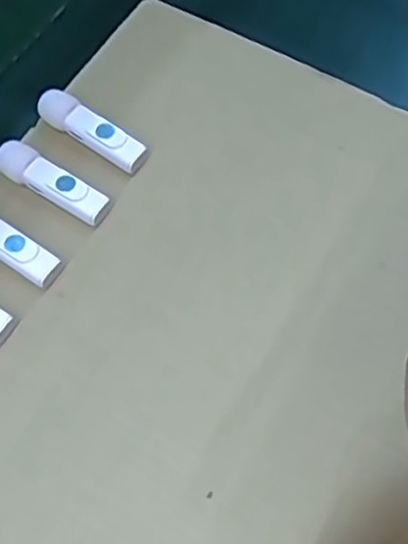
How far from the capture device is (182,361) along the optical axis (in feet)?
1.054

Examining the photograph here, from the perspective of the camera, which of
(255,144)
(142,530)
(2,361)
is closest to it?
(142,530)

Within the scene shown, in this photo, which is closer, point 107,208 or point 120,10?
point 107,208

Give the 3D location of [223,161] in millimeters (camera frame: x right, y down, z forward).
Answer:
(10, -59, 358)

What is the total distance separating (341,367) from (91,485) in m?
0.125

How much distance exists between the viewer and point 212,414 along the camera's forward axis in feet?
1.023

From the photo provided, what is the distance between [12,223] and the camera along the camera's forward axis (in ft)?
1.129

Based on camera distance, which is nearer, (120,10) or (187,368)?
(187,368)

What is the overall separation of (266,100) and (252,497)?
20.6cm

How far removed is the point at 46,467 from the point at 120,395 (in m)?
0.044

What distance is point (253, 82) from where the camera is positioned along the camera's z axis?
37.6 centimetres

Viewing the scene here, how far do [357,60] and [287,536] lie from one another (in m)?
0.279

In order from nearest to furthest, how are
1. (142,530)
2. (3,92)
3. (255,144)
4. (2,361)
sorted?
(142,530) → (2,361) → (255,144) → (3,92)

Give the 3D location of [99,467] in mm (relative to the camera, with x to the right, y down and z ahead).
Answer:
(-46, 87, 305)

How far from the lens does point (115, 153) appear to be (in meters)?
0.349

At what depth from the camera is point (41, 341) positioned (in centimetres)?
32.8

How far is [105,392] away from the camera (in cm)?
31.8

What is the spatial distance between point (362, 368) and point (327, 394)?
0.021m

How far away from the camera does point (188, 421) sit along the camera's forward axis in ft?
1.020

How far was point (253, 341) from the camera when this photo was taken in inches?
12.70

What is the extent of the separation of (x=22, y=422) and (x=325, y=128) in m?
0.214

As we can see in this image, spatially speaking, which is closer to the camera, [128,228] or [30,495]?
[30,495]

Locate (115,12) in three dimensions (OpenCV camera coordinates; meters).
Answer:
(-0.057, -0.168, 0.434)
